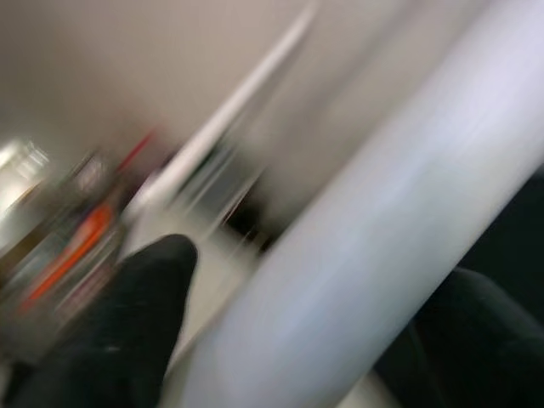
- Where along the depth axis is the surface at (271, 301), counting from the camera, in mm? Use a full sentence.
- Seen from the camera, the surface at (271, 301) lies at a depth of 75 millimeters.
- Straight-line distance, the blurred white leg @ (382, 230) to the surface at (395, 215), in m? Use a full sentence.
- The surface at (395, 215) lies at a distance from the blurred white leg @ (382, 230) of about 0.004 meters.
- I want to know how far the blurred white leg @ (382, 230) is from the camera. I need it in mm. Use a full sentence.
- From where the picture was taken, the blurred white leg @ (382, 230) is about 70 millimeters away.
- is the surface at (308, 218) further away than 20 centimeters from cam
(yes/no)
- No.
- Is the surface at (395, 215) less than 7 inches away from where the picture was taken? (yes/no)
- Yes.
